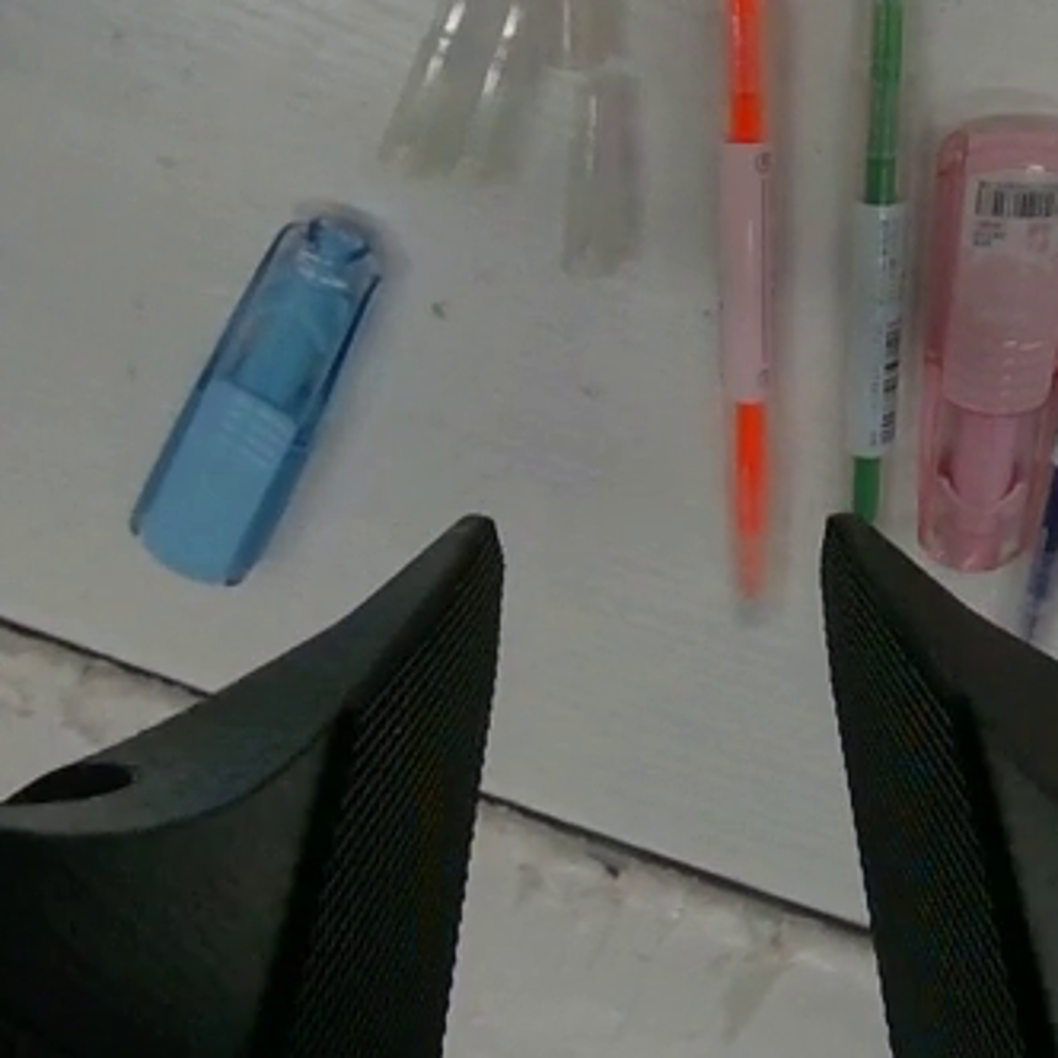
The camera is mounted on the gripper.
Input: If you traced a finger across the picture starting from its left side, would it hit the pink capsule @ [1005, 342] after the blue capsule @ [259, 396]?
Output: Yes.
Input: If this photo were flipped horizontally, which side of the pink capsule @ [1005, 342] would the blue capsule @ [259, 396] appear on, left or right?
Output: Right.
